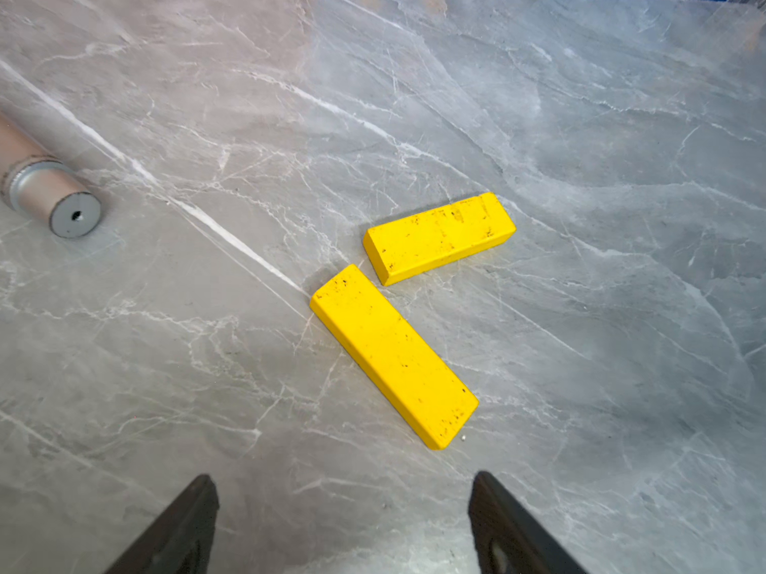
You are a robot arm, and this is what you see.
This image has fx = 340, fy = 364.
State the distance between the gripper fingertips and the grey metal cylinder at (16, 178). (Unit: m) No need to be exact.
0.19 metres
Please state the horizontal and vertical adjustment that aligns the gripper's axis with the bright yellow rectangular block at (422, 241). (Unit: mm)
right by 43 millimetres; up by 27 millimetres
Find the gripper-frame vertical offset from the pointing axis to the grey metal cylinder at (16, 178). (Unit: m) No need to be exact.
up by 0.06 metres
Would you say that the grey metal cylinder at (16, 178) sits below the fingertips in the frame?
no
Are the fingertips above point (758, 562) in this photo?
yes
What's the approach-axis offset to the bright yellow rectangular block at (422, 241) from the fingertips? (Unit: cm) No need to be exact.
12 centimetres
